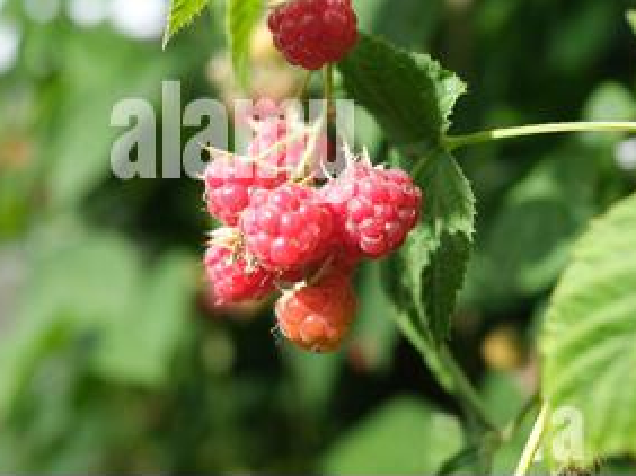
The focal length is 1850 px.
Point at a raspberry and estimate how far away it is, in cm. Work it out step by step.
Pixel: (373, 208)
Opposite edges: (339, 177), (404, 238)
Span in the image = √((404 - 339)² + (238 - 177)²) = 89 px
Real span ≈ 1.7 cm
Depth = focal length · real span / span in the image = 1850 · 1.7 / 89 = 35.3 cm
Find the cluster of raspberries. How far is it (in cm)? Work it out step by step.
Pixel: (301, 228)
Opposite edges: (267, 118), (337, 346)
Span in the image = √((337 - 267)² + (346 - 118)²) = 239 px
Real span ≈ 4.7 cm
Depth = focal length · real span / span in the image = 1850 · 4.7 / 239 = 36.4 cm
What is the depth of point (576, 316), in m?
0.306
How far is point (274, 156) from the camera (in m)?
0.368
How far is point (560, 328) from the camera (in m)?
0.308
